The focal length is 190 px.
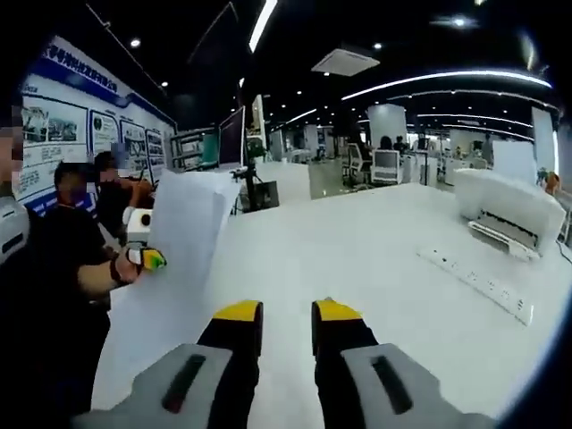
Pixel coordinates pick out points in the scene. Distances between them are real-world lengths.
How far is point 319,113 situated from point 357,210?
16.089ft

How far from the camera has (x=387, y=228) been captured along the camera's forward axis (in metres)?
0.413

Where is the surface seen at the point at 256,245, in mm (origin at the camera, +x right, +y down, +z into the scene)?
(-66, 63, 415)

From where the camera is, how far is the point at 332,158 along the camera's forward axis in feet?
15.987

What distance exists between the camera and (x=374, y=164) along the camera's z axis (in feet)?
8.860

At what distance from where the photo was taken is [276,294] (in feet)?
0.858

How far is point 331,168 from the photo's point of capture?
4964 mm

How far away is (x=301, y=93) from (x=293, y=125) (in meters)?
0.973

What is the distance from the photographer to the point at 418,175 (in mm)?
2747

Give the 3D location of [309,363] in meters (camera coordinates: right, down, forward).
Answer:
(0.024, 0.151, 0.150)

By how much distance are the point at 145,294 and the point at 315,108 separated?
5378 mm

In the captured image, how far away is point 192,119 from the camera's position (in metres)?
1.257

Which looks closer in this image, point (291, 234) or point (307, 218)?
point (291, 234)

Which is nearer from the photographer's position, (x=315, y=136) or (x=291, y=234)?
(x=291, y=234)

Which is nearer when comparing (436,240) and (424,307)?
(424,307)

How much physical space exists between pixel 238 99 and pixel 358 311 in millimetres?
907

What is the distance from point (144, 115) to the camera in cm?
234.2

